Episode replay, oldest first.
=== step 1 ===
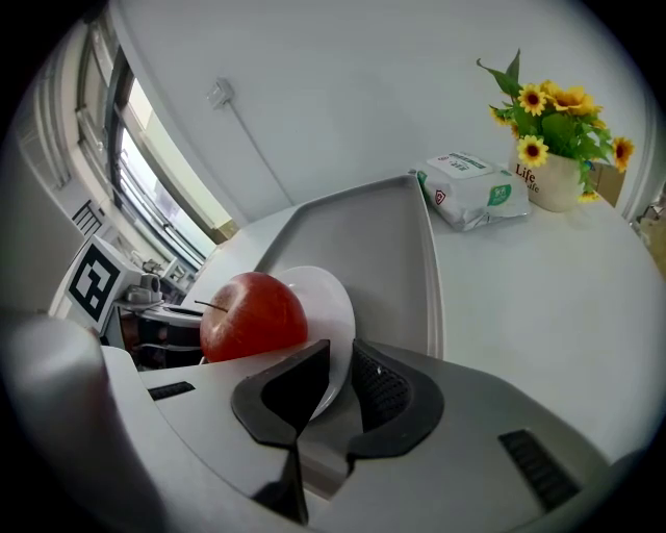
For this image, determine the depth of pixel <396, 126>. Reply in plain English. In this image, the depth of pixel <396, 126> is roughly 0.341 metres.
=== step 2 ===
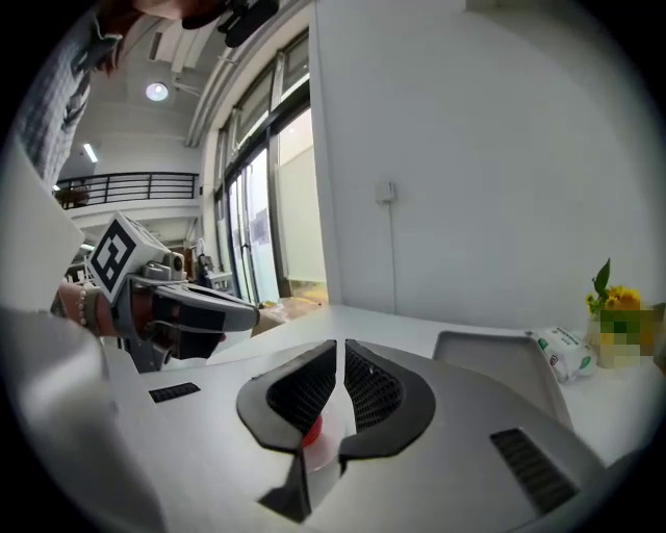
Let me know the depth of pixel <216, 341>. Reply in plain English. The distance from the camera to pixel <216, 341> is 0.137 metres.
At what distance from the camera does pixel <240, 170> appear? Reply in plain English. Pixel <240, 170> has a depth from the camera of 2.054 metres.
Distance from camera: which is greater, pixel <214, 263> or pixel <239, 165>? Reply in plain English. Given pixel <214, 263> and pixel <239, 165>, the farther one from the lens is pixel <214, 263>.
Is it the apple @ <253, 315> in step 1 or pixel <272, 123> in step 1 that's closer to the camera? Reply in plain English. Between the apple @ <253, 315> in step 1 and pixel <272, 123> in step 1, the lens is nearest to the apple @ <253, 315> in step 1.
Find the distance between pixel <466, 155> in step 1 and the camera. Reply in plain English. The estimated depth of pixel <466, 155> in step 1 from the camera is 0.176 metres.
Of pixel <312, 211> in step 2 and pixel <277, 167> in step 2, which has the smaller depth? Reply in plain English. In the comparison between pixel <312, 211> in step 2 and pixel <277, 167> in step 2, the closer to the camera is pixel <312, 211> in step 2.
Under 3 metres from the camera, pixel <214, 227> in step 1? Yes.
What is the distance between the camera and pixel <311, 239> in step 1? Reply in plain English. The depth of pixel <311, 239> in step 1 is 0.259 metres.
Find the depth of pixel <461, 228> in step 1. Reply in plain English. Measured from the camera, pixel <461, 228> in step 1 is 0.152 metres away.
